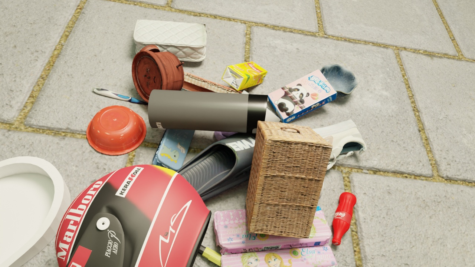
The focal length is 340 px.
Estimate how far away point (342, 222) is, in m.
0.71
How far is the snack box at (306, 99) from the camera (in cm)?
87.8
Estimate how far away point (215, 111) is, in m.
0.68
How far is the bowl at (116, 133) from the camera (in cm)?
75.9
